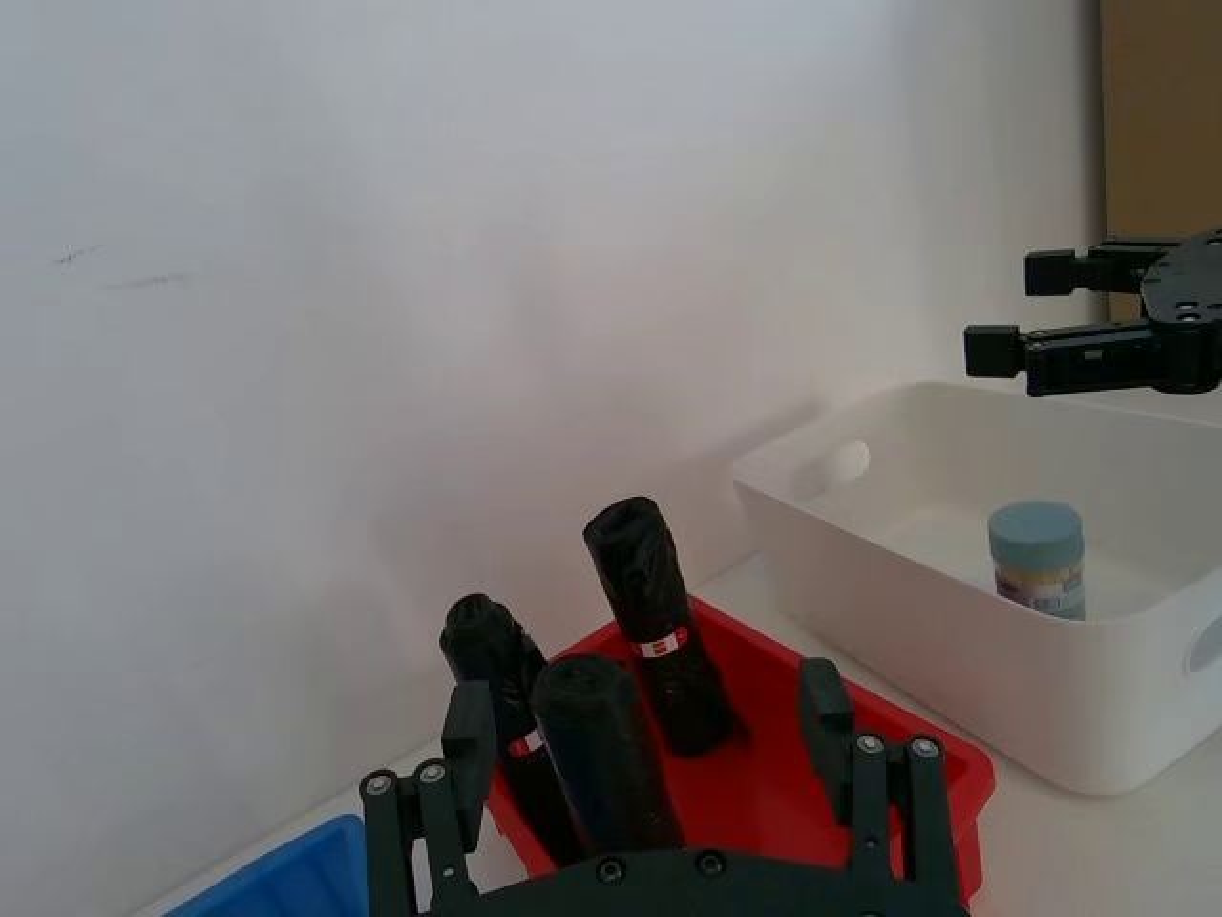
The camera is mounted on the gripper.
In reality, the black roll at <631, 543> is 38 mm wide.
